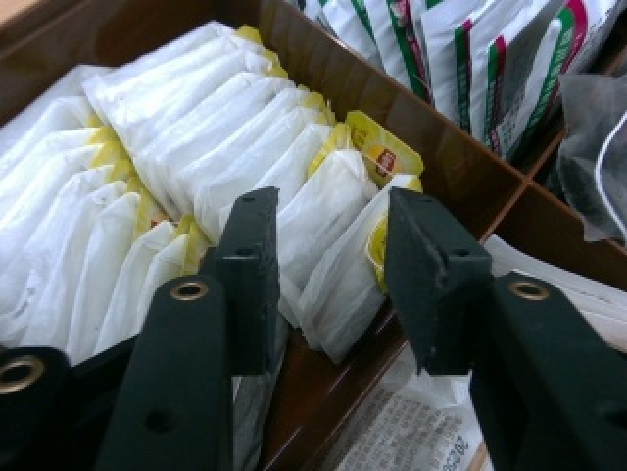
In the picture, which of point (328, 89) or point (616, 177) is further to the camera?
point (328, 89)

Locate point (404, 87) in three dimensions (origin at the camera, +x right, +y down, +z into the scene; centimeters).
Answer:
(2.7, -4.4, 12.7)

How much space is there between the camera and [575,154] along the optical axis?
0.11 meters

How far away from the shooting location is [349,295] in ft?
0.41

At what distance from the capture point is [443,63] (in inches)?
4.99

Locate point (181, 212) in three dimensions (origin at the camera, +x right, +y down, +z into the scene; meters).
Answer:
(-0.040, -0.007, 0.126)

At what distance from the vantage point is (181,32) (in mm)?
148

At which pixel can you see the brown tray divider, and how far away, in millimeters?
[437,146], 130 millimeters

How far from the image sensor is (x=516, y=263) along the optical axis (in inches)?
4.18

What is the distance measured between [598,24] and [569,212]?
0.06m

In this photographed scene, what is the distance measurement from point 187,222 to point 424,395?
0.08 metres

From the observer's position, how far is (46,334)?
0.10m

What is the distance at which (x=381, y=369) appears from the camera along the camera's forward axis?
0.347ft

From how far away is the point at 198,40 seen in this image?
138mm

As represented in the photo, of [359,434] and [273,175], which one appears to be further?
[273,175]

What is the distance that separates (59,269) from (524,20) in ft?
0.47

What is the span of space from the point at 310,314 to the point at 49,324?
2.68 inches

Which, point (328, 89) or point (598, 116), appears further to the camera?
point (328, 89)
